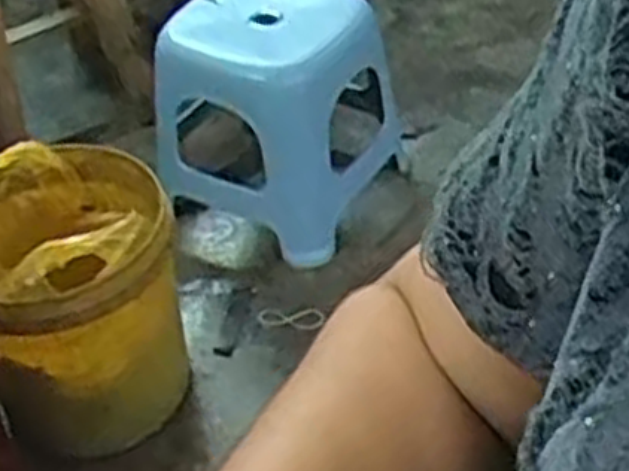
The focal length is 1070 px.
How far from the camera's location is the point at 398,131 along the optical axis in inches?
64.53

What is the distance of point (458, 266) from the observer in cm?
34.3

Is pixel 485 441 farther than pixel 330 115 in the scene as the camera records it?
No

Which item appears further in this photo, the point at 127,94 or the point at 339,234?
the point at 127,94

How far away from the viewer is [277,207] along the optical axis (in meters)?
1.468

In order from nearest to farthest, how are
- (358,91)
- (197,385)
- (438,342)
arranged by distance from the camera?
1. (438,342)
2. (197,385)
3. (358,91)

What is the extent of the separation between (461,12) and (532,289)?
72.27 inches

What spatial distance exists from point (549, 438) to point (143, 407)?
3.648ft

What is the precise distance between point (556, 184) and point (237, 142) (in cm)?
137.4

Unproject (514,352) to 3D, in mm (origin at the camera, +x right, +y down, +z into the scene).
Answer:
(63, 37, 335)

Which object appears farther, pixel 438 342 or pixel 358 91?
pixel 358 91

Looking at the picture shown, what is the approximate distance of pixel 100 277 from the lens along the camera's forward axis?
1.135m

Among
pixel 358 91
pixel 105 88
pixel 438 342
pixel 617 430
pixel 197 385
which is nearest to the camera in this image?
pixel 617 430

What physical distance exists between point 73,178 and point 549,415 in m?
1.161

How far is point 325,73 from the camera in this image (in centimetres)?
145.5

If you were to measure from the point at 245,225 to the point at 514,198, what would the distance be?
4.328 feet

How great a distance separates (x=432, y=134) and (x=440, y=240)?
1.382 meters

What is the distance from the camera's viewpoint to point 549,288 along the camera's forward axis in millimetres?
307

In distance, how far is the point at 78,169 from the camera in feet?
4.447

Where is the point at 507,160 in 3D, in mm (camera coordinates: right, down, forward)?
(58, -23, 319)

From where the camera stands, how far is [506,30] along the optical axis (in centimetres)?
199.4

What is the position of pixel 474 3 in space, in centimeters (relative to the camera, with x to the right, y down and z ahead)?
(31.7, -45.8, 211.4)

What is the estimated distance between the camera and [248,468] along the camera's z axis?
1.060 ft
